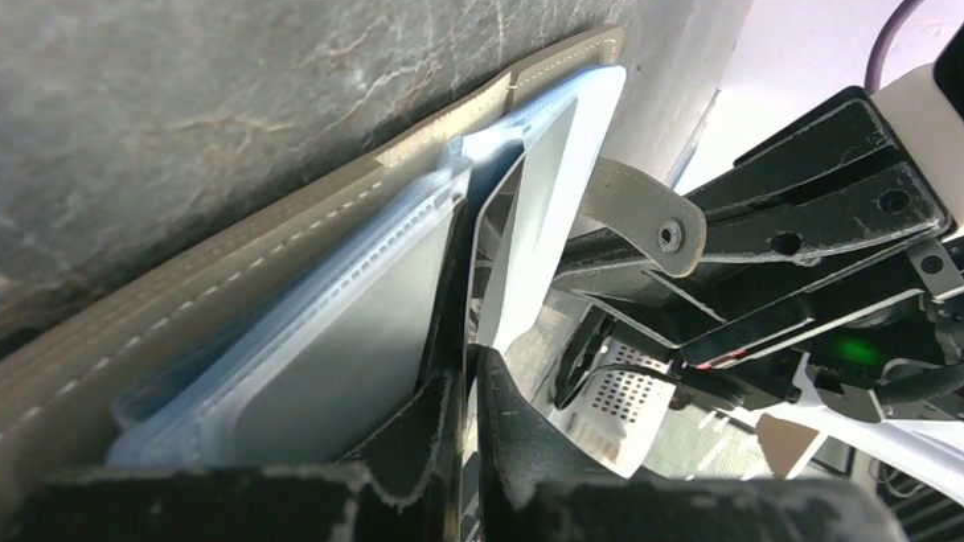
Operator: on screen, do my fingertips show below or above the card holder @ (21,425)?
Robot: Above
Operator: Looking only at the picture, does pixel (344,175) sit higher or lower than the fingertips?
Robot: Higher
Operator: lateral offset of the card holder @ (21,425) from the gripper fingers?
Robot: Left: 3.6 centimetres
